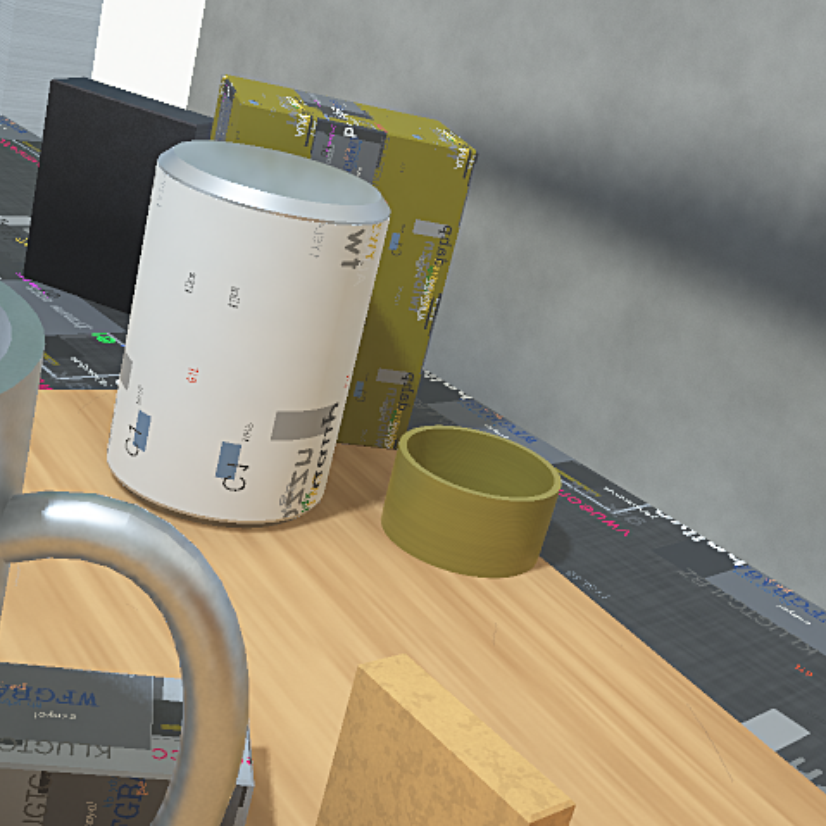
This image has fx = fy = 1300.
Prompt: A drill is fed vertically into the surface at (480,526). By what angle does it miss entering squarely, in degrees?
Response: 90°

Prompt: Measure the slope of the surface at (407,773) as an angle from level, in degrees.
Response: 90°

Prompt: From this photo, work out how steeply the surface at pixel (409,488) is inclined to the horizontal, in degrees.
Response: 90°

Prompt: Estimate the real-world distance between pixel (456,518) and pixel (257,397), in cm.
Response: 7.6 cm

